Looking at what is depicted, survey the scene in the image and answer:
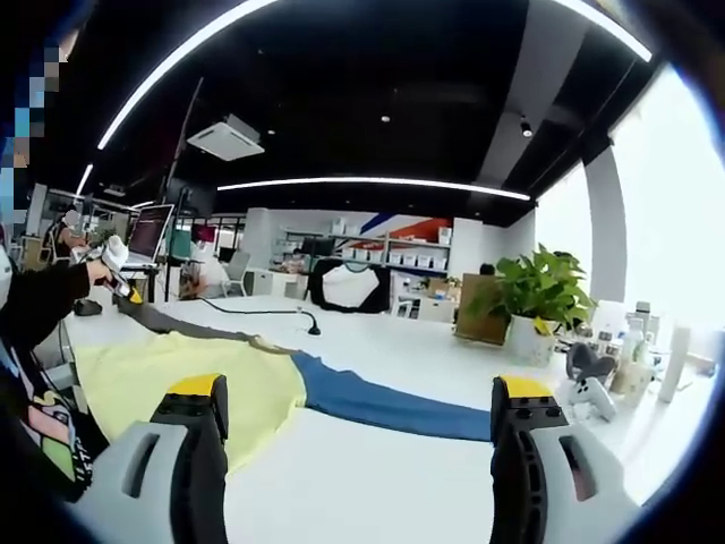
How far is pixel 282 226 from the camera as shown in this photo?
6063 millimetres

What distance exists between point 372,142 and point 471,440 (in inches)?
143.23

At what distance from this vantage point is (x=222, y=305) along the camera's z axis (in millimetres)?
812

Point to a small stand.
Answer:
[312,326]

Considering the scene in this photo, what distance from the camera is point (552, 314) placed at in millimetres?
529

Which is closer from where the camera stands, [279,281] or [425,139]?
[425,139]

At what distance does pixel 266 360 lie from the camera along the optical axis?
0.412 meters

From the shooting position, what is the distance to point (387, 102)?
87.75 inches

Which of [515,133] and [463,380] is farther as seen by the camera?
[515,133]

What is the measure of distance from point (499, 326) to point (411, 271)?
4.464 meters

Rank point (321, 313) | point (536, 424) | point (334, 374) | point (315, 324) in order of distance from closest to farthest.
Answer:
point (536, 424) → point (334, 374) → point (315, 324) → point (321, 313)

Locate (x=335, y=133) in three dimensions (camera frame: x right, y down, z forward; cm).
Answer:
(-35.1, -198.5, 303.5)

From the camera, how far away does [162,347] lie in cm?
32.3

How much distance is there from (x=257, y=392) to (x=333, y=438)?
0.136m

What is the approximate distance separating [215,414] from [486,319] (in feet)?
2.992

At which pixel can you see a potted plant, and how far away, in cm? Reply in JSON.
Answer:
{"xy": [532, 297], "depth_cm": 55.2}

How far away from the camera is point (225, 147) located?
2.805 meters

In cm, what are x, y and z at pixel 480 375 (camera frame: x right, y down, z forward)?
(27.6, 24.0, 45.7)

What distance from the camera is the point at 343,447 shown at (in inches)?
8.45
